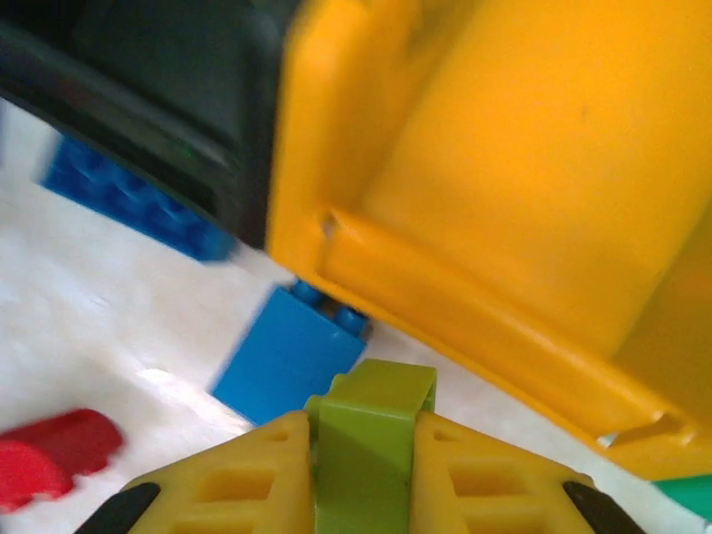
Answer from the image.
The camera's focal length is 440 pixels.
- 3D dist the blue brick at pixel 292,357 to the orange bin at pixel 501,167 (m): 0.091
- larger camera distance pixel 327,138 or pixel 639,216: pixel 639,216
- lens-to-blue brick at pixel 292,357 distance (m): 0.129
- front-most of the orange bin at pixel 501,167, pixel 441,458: pixel 441,458
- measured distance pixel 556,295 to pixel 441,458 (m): 0.093
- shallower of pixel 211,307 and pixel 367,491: pixel 367,491
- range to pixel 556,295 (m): 0.143
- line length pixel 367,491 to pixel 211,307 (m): 0.099
